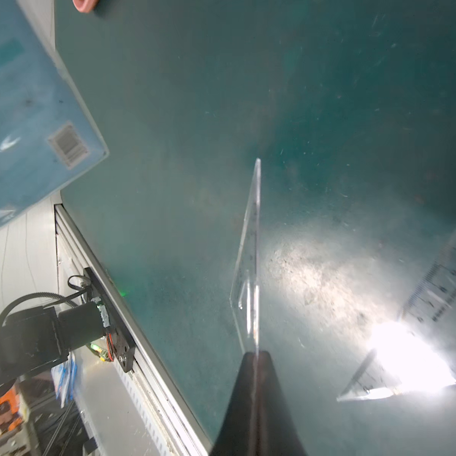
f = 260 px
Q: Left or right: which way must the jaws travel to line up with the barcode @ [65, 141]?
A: left
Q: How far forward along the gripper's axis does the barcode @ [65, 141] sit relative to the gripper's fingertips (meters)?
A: 0.090 meters
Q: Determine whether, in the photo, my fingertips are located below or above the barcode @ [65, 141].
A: below
